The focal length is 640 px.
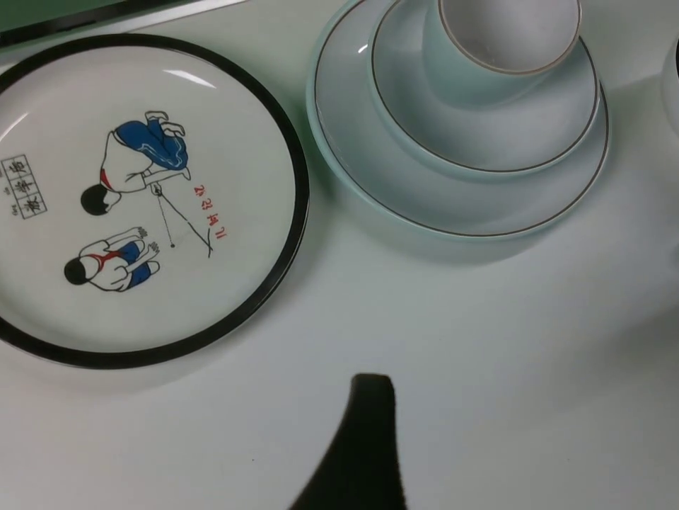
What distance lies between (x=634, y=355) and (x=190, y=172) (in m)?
0.265

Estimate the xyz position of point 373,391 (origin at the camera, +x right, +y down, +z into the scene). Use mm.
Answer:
(6, 23, 106)

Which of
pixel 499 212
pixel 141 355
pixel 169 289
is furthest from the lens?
pixel 499 212

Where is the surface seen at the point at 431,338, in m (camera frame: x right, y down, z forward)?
(0.050, 0.045, 0.345)

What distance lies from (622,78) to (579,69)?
0.081 metres

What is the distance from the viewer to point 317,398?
1.065ft

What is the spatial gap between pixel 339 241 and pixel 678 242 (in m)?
0.204

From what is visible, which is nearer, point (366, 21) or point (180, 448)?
point (180, 448)

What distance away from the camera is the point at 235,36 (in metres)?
0.398

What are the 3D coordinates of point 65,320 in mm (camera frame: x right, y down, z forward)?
(-135, 32, 314)

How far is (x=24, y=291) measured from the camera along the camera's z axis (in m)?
0.316

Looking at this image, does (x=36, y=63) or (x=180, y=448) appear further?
(x=36, y=63)

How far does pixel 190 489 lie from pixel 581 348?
21.8 centimetres

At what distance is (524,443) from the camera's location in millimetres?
331

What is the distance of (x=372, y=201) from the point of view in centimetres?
34.4

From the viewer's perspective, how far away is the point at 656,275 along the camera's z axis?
37.7 centimetres

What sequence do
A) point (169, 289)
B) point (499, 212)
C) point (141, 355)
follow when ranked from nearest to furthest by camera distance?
point (141, 355) < point (169, 289) < point (499, 212)

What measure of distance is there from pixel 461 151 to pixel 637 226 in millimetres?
115

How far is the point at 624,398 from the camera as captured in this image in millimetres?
347

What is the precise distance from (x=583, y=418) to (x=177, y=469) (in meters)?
0.210

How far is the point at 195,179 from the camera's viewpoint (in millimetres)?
352

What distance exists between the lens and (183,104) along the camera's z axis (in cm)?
36.5

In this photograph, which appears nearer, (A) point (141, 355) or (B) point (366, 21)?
(A) point (141, 355)
